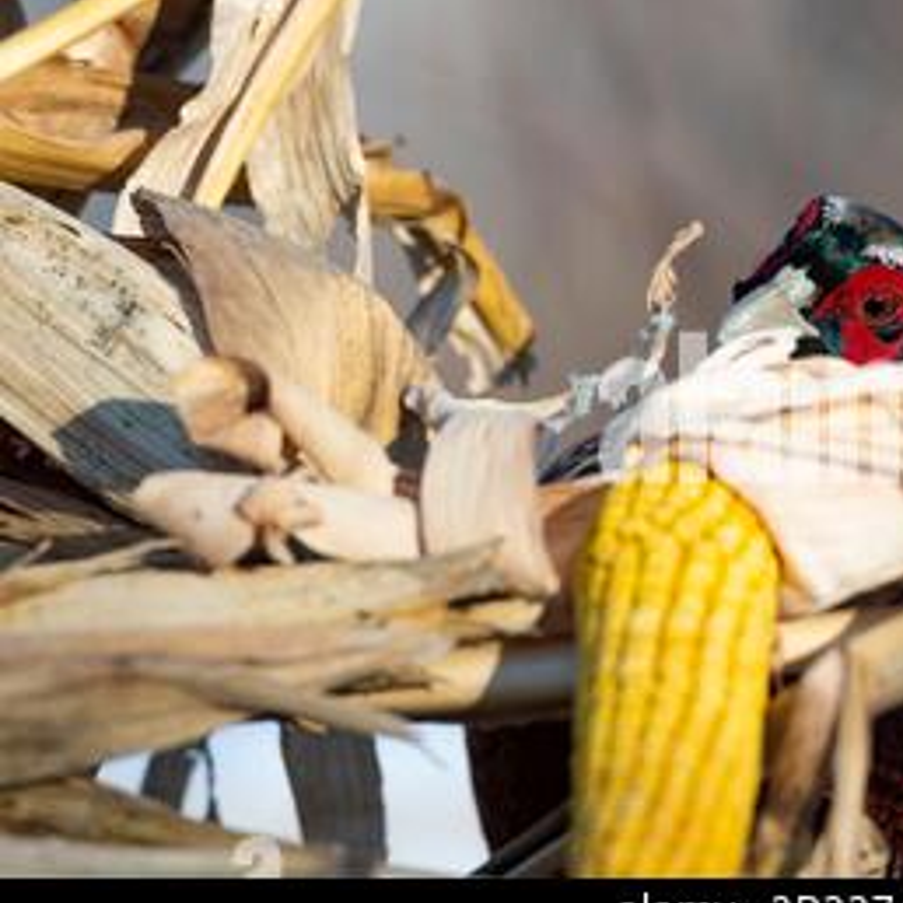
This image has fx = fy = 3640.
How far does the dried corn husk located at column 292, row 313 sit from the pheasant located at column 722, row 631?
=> About 23.1cm.
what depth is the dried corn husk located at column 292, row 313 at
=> It's roughly 105.2cm from the lens.
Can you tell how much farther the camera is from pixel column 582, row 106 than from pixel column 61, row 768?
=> 53.3cm.
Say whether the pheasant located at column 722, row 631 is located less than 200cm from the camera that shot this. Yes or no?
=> yes
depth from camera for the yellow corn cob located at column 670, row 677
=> It's 86.8cm away.
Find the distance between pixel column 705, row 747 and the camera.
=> 86.2cm.
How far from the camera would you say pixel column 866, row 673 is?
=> Close to 85.5cm.
